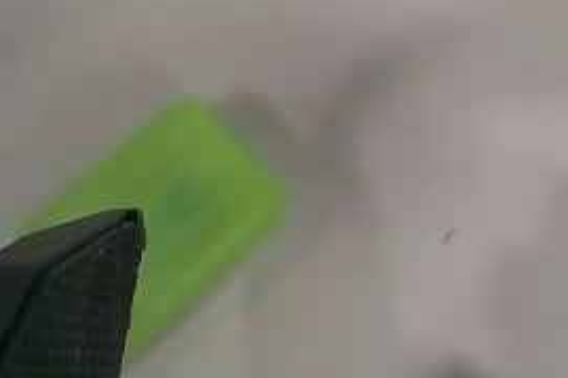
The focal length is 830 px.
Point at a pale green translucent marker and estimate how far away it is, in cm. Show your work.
Pixel: (203, 191)
Edges: (106, 157), (215, 286)
Apparent size = √((215 - 106)² + (286 - 157)²) = 169 px
Actual size ≈ 2.6 cm
Distance = focal length · actual size / apparent size = 830 · 2.6 / 169 = 12.8 cm
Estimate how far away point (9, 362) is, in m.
0.066
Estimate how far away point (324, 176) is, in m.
0.148
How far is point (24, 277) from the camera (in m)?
0.074
